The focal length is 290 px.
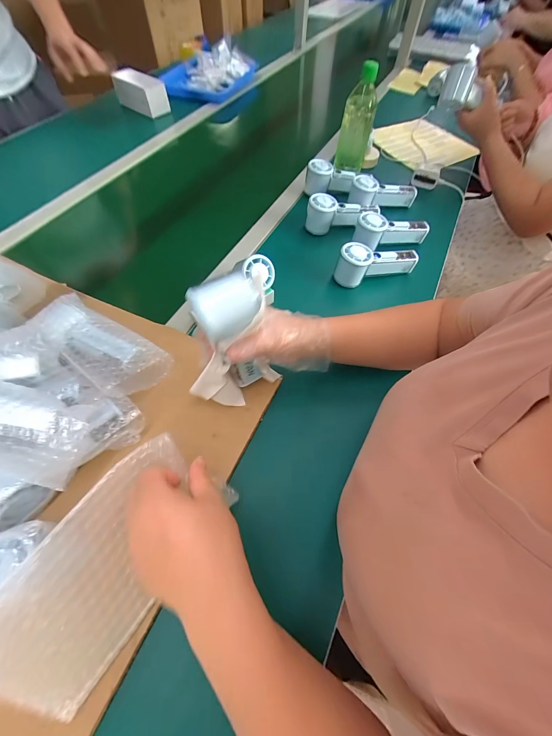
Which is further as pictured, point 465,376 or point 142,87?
point 142,87

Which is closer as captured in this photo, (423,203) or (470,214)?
(423,203)

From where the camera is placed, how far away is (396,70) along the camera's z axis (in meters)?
1.088

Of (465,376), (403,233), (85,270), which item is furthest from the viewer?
(85,270)

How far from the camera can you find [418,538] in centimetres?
19.1

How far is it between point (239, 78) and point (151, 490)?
1323 millimetres

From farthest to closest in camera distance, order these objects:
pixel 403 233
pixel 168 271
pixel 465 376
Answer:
pixel 168 271
pixel 403 233
pixel 465 376

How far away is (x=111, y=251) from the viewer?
1264 mm

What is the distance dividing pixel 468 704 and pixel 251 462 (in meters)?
0.286

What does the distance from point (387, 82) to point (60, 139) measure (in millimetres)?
1120

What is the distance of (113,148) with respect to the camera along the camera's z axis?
0.946m

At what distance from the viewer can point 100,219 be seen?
1.132 meters

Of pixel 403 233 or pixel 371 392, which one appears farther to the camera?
pixel 403 233

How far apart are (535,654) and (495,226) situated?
95.0 centimetres

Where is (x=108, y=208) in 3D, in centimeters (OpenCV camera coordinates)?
(-63.6, -60.6, 110.1)

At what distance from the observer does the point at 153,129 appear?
2.958ft

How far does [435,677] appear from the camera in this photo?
0.532 ft

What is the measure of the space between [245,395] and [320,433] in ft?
0.395

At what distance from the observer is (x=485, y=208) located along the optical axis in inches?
32.00

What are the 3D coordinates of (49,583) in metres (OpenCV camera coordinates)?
(-0.182, 0.172, 0.232)

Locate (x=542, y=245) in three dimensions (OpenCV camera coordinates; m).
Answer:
(0.662, -0.305, 0.721)

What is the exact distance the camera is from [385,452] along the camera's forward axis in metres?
0.254

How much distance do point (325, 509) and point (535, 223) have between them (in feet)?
2.563
